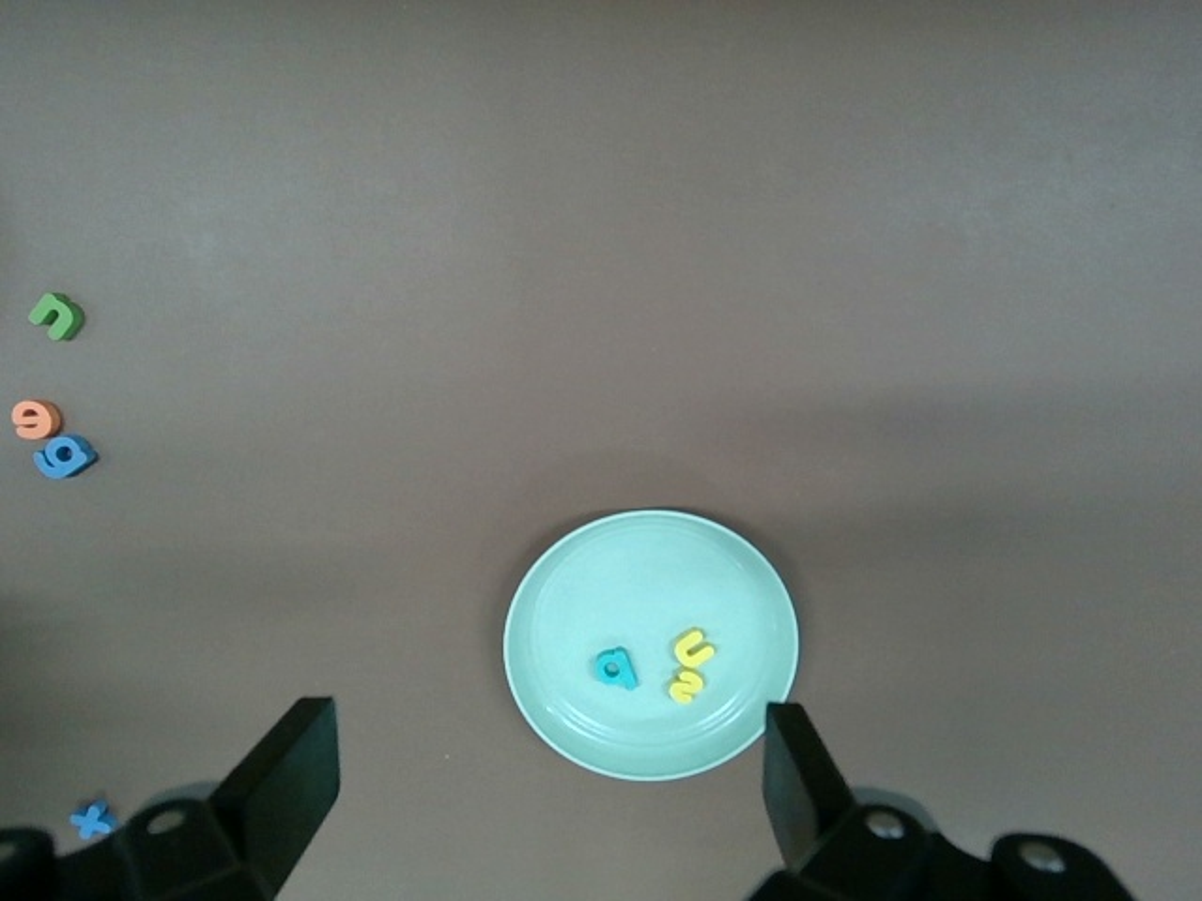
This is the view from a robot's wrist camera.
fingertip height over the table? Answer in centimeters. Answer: 32.6
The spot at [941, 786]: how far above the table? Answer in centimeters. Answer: 0.0
